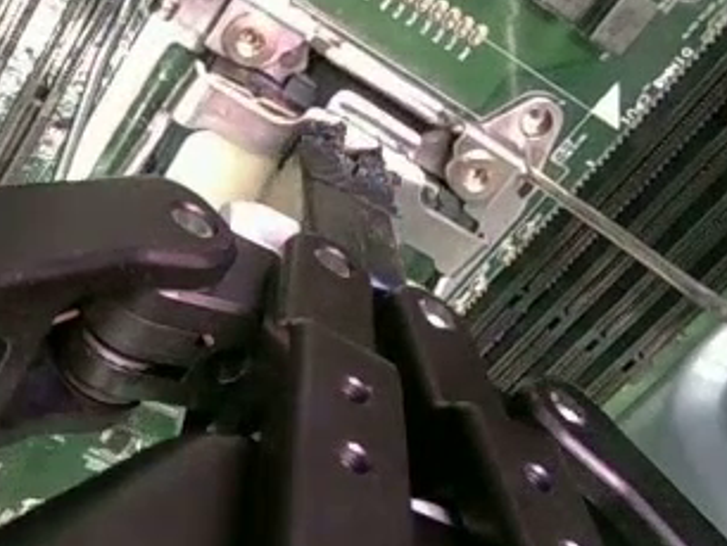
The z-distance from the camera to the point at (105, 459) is 201 mm.
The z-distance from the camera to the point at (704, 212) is 181 mm.
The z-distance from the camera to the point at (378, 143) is 160 mm.
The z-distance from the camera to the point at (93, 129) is 156 mm.
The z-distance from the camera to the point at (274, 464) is 79 mm.
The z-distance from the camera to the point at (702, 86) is 166 mm.
